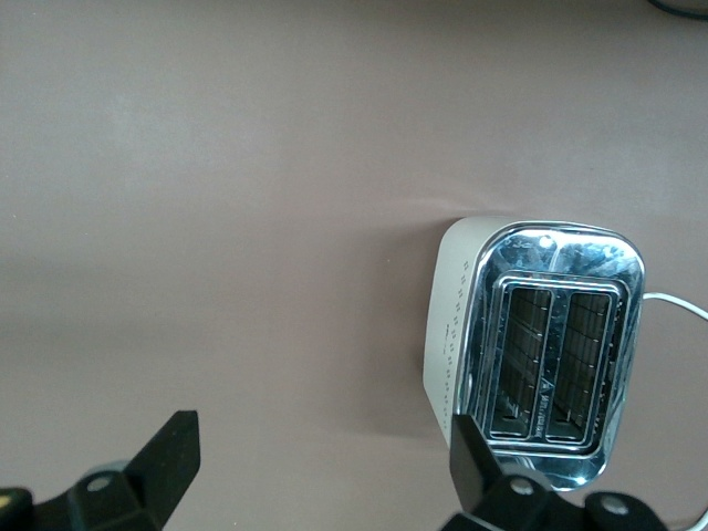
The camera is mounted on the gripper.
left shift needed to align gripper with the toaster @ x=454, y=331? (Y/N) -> N
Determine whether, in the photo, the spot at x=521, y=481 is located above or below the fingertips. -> below
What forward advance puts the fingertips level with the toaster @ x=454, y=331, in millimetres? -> 239 mm
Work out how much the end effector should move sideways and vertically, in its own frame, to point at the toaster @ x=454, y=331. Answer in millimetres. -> right 105 mm and down 29 mm
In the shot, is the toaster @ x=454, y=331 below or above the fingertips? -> above
